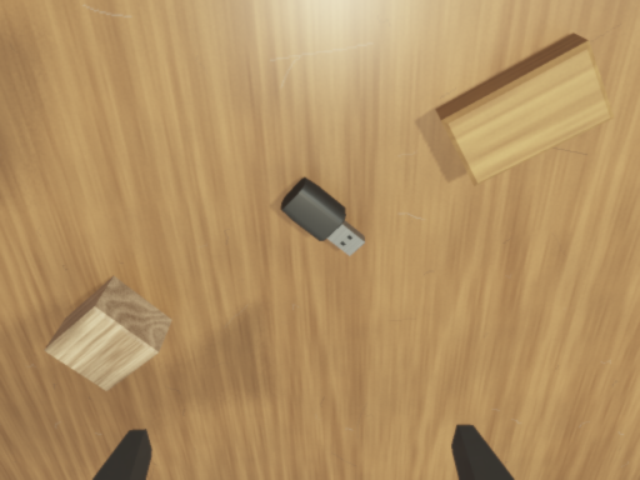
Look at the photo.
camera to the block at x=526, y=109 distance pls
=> 6.1 inches.
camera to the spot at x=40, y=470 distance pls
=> 11.0 inches.
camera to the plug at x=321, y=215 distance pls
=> 7.0 inches.
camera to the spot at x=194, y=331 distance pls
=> 8.8 inches.
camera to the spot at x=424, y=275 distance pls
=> 8.0 inches.
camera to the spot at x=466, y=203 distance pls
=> 7.3 inches.
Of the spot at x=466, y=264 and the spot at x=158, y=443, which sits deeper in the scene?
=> The spot at x=158, y=443.
